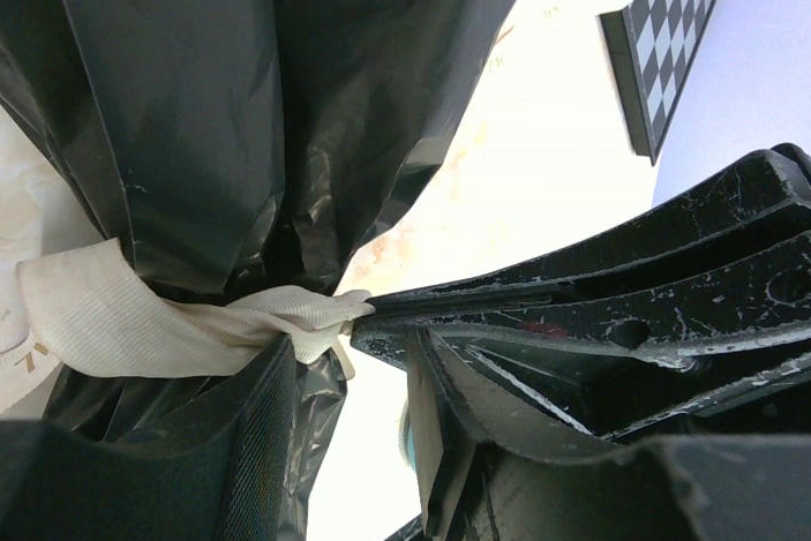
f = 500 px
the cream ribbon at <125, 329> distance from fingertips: 6.3 centimetres.
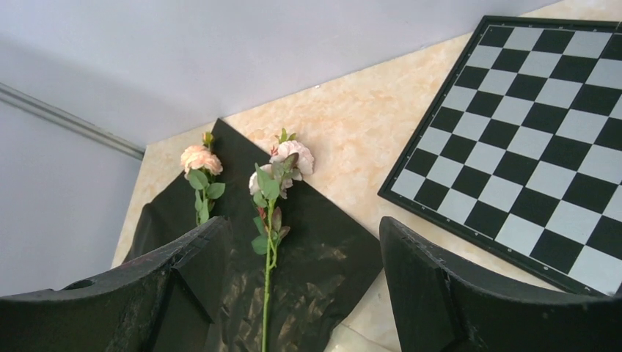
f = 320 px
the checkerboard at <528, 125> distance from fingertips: 36.9 centimetres.
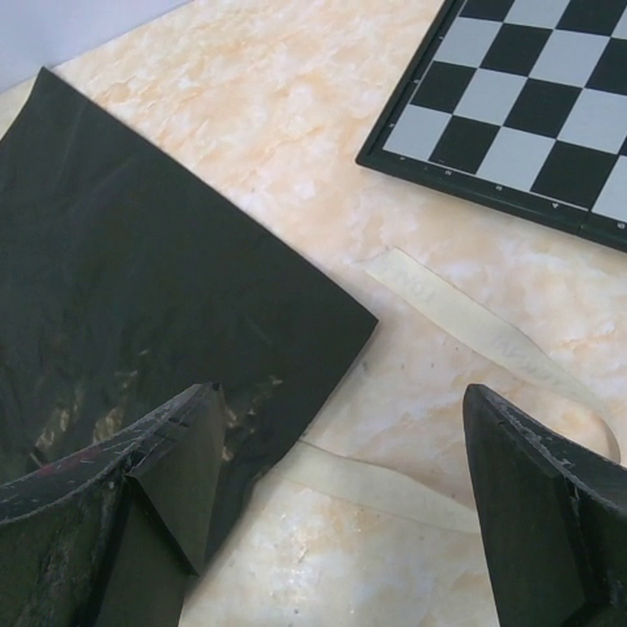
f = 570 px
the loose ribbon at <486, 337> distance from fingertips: 20.2 centimetres.
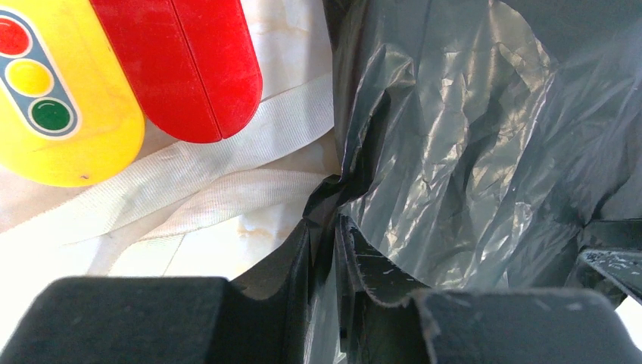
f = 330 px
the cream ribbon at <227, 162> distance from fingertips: 5.2 centimetres.
